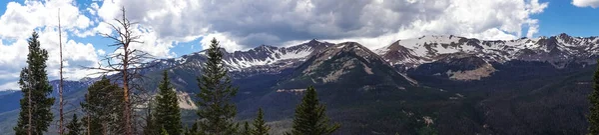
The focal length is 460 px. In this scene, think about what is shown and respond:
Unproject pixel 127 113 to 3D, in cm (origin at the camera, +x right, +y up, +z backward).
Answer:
(-721, -192, -1906)

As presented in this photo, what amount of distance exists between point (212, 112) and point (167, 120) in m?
4.52

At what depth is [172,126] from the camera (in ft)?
152

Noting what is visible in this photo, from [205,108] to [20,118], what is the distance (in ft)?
58.0

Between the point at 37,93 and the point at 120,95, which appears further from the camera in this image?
the point at 37,93

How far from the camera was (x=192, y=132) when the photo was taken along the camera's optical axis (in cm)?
4731

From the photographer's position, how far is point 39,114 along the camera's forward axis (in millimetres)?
44094

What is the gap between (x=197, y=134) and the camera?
45031 millimetres

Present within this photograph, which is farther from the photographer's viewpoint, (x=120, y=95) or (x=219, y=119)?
(x=219, y=119)

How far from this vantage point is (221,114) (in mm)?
46750

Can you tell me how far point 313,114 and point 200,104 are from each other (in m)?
12.3

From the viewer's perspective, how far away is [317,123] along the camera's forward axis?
43094mm

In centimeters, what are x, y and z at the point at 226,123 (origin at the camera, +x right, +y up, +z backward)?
(-758, -578, -4703)

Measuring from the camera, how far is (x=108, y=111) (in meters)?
21.5

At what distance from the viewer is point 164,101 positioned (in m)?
45.8

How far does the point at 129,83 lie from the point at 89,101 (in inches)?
1008

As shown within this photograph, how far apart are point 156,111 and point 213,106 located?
574 centimetres

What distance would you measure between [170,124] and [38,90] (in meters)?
12.9

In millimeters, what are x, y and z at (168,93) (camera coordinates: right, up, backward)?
(-13287, -2627, -46062)

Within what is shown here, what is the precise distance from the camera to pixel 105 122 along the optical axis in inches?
882

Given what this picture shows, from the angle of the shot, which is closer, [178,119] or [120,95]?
[120,95]
